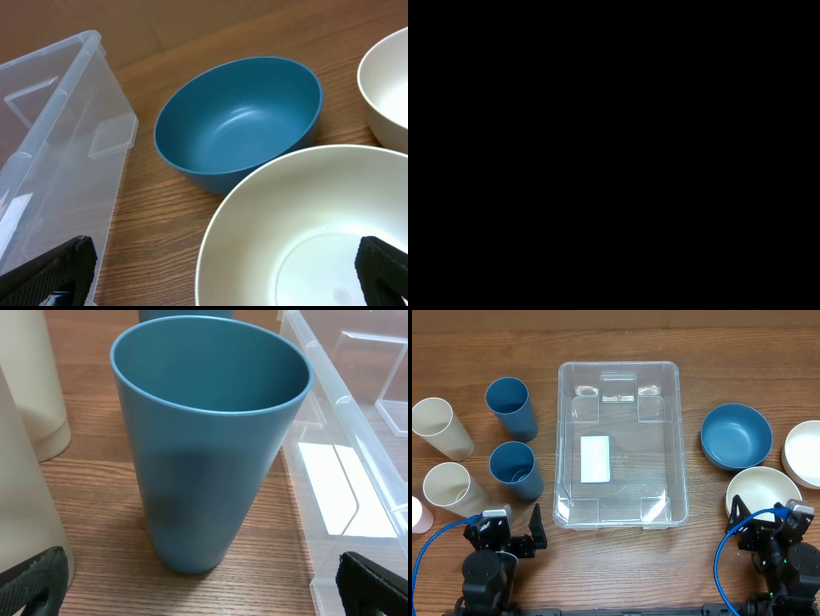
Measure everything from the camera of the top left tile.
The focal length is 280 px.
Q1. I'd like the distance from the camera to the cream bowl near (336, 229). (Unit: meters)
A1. 0.208 meters

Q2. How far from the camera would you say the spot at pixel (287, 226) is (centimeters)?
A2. 21.5 centimeters

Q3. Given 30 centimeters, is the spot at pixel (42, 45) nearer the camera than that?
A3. no

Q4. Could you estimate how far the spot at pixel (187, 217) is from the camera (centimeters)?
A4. 27.6 centimeters

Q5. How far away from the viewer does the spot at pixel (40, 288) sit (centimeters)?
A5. 7.4 centimeters

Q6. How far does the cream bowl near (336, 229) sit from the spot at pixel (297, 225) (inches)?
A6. 1.1 inches

